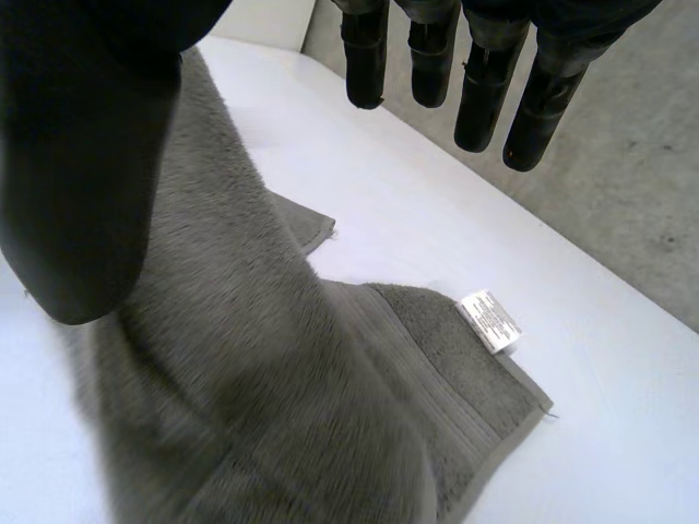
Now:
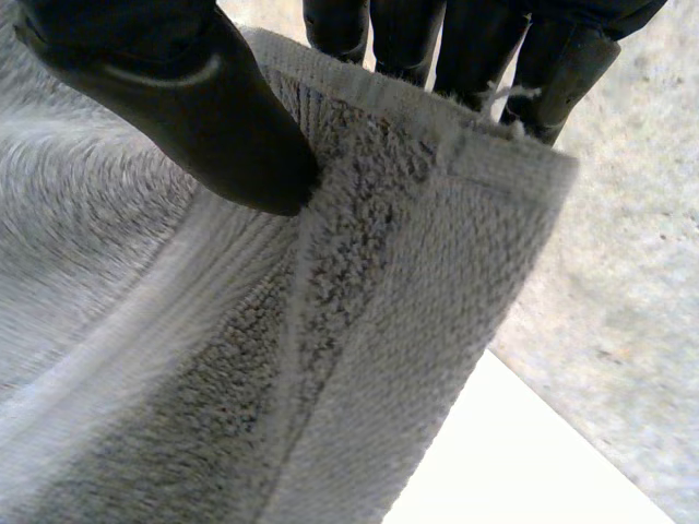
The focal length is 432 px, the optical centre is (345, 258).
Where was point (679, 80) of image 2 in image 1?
out of view
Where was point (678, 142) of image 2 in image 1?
out of view
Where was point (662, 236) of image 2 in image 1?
out of view
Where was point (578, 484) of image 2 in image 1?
out of view
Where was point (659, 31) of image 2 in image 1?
out of view
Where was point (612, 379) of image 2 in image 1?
out of view
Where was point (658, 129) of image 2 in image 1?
out of view
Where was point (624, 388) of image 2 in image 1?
out of view
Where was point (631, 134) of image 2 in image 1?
out of view
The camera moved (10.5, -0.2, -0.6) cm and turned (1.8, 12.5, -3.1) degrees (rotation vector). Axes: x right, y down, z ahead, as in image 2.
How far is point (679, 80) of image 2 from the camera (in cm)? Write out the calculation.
In image 1: out of view, so can't triangulate
Estimated depth ≈ 48.5 cm
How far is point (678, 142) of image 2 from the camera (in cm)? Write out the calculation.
In image 1: out of view, so can't triangulate
Estimated depth ≈ 49.2 cm
